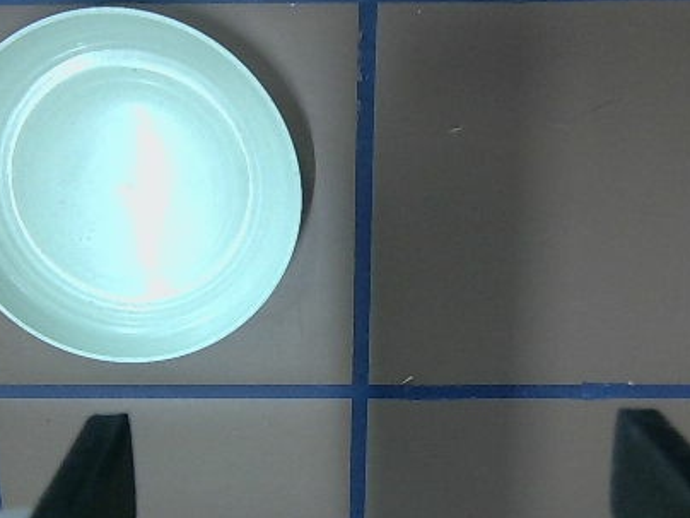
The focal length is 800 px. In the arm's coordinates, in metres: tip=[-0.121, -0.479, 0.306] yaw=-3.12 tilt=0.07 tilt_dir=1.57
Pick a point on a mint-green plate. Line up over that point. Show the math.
Mint-green plate: at (120, 178)
Spot straight below the gripper: (346, 154)
Error right in the picture ≈ -0.128 m
Error up in the picture ≈ -0.011 m
Picture right, in the arm's axes = (cos(yaw), sin(yaw)) = (cos(-3.12), sin(-3.12)) = (-1.000, -0.022)
Picture up, in the arm's axes = (-sin(yaw), cos(yaw)) = (0.022, -1.000)
Move = error right * picture right + error up * picture up = -0.128 * (-1.000, -0.022) + (-0.011) * (0.022, -1.000) = (0.128, 0.014) m
Goal = tip + move = (-0.121, -0.479) + (0.128, 0.014) = (0.007, -0.465) m
Length of the move = sqrt(0.128^2 + 0.014^2) = 0.129 m
Lined up already (within 0.02 m)? 0.129 >= 0.02, so no
